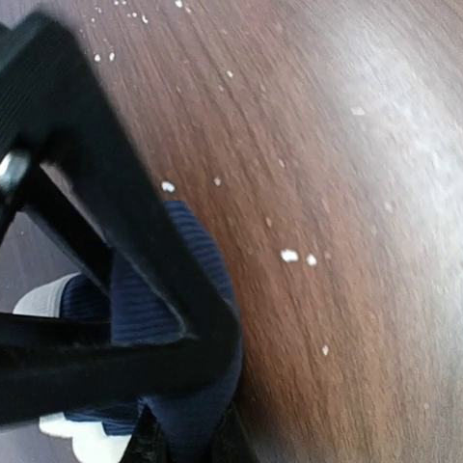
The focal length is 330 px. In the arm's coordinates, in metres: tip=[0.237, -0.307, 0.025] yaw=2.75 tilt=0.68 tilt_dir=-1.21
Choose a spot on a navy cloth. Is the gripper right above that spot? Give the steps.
Navy cloth: at (188, 417)
Where the gripper would land: (213, 391)
Error right in the image ≈ 0.011 m (measured in the arm's xy plane; from this camera angle, the point appears left of the landing spot)
Error up in the image ≈ 0.010 m (measured in the arm's xy plane; from this camera angle, the point appears below the landing spot)
Image right, in the arm's axes = (cos(yaw), sin(yaw)) = (cos(2.75), sin(2.75)) = (-0.924, 0.382)
Image up, in the arm's axes = (-sin(yaw), cos(yaw)) = (-0.382, -0.924)
Move = error right · image right + error up · image up = 0.011 · (-0.924, 0.382) + 0.010 · (-0.382, -0.924) = (-0.014, -0.005) m
Goal = tip + move = (0.237, -0.307) + (-0.014, -0.005) = (0.223, -0.312) m
Distance to move = √((-0.014)² + (-0.005)²) = 0.015 m
Lined up (within 0.02 m)? 0.015 < 0.02, so yes
